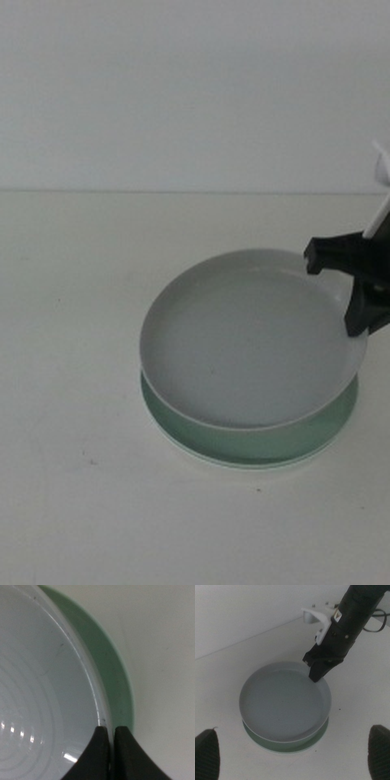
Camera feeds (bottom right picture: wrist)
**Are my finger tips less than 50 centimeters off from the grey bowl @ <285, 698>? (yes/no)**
Yes.

